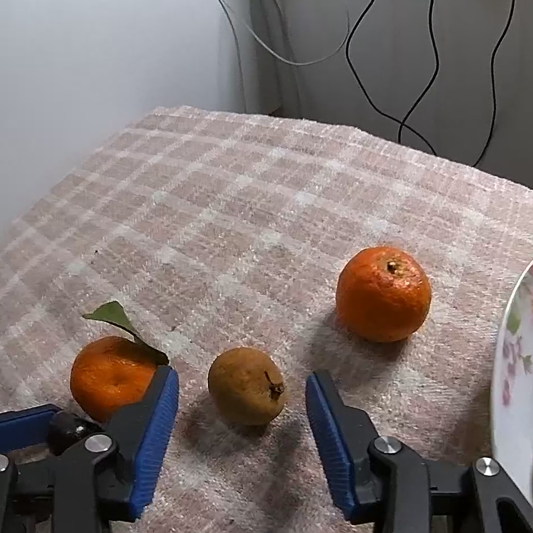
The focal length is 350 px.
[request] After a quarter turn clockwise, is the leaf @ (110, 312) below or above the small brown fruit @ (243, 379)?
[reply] above
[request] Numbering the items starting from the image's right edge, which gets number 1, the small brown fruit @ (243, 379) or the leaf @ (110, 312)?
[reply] the small brown fruit
